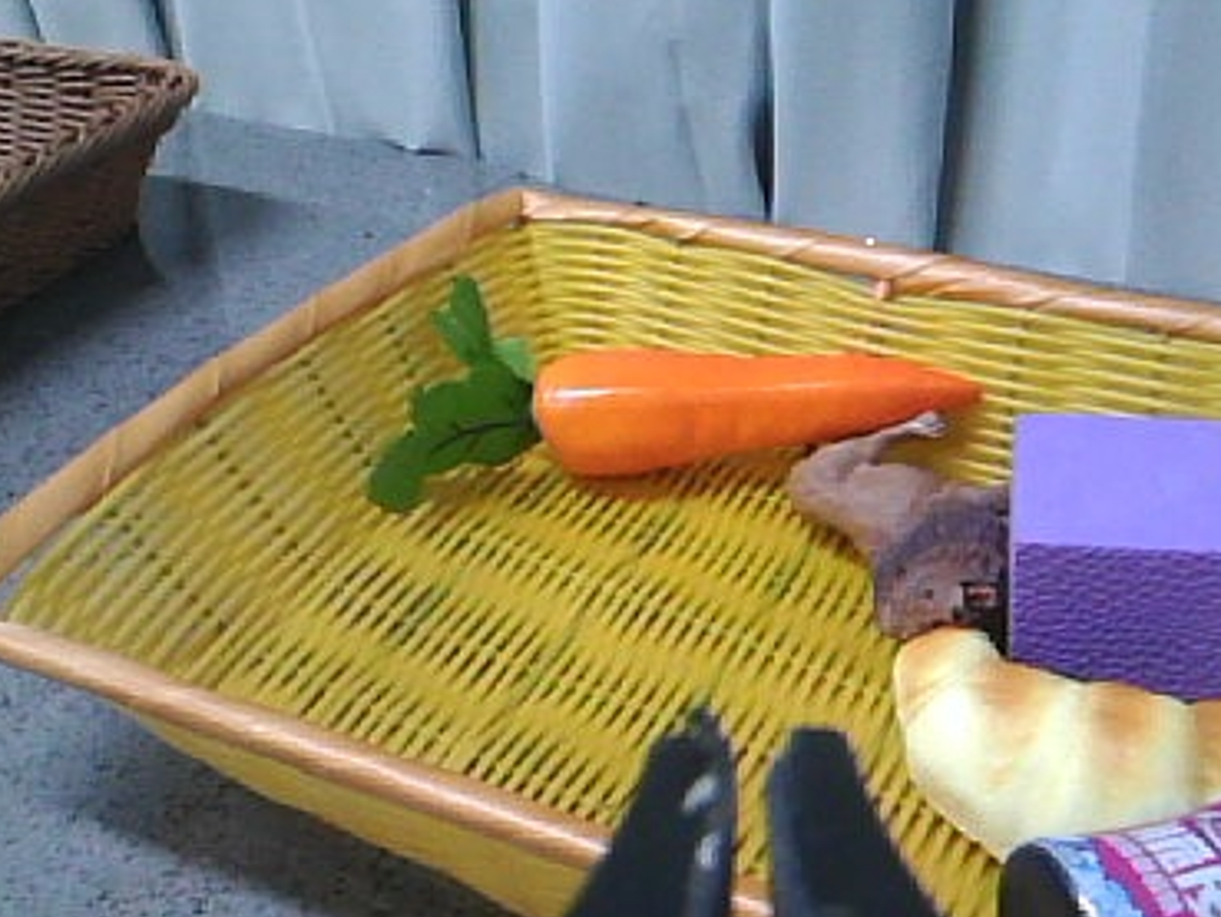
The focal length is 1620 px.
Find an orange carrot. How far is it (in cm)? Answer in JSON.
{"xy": [623, 408], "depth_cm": 50.7}
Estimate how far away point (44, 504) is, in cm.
41.4
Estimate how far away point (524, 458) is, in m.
0.542
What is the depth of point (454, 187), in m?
0.771
